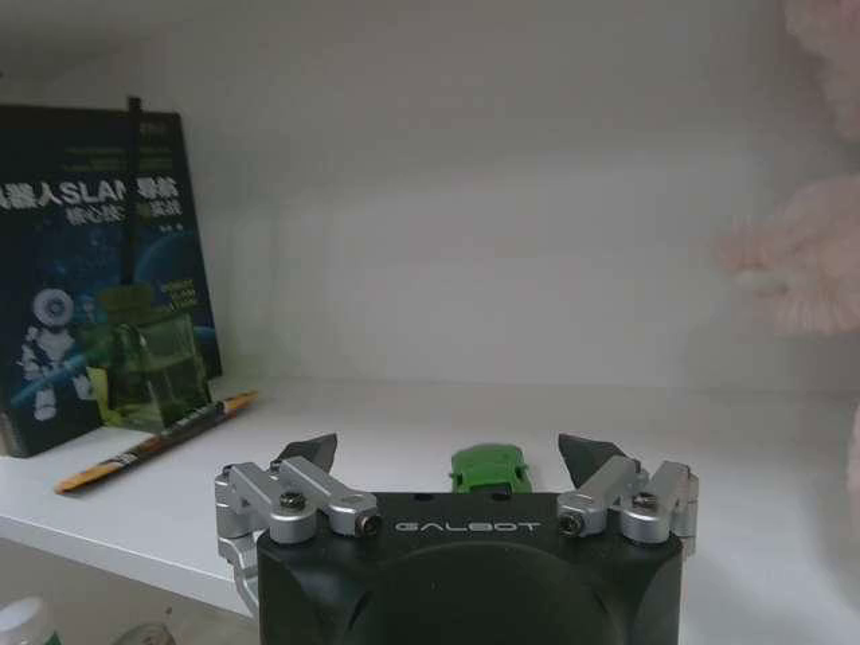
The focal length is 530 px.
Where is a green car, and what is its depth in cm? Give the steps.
Pixel: (487, 468)
Edges: (450, 469), (528, 469)
Apparent size = 528 - 450 = 78 px
Actual size: about 3.7 cm
Depth = focal length * actual size / apparent size = 530 * 3.7 / 78 = 25.1 cm
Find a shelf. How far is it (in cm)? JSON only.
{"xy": [753, 538], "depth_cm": 21.5}
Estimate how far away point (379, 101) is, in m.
0.392
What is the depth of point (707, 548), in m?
0.213
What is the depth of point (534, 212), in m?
0.365
